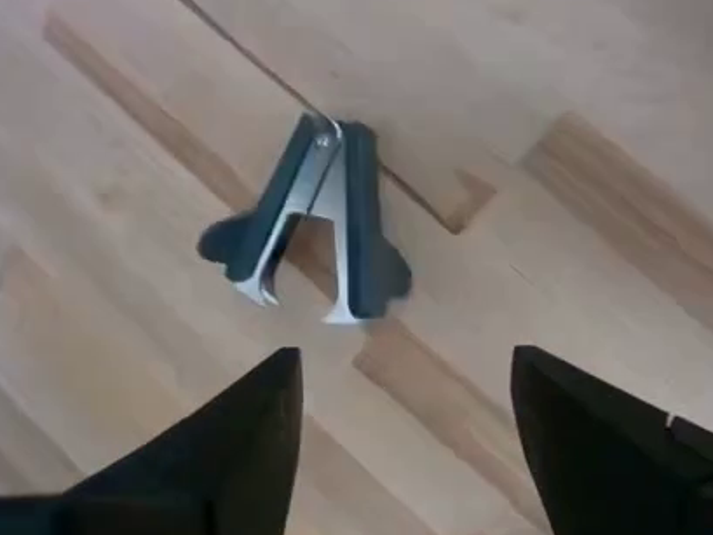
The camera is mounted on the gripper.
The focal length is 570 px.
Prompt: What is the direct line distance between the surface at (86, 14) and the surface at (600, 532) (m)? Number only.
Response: 0.21

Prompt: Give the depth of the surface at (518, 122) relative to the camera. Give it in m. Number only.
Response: 0.14

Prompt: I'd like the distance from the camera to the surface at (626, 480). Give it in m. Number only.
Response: 0.07

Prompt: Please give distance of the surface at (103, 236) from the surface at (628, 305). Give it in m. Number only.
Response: 0.18

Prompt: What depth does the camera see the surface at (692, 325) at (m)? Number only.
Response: 0.14

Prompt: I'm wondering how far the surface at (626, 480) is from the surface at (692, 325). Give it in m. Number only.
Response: 0.09

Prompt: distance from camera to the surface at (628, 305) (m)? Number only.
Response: 0.14

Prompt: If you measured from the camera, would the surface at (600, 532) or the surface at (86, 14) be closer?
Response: surface at (600, 532)

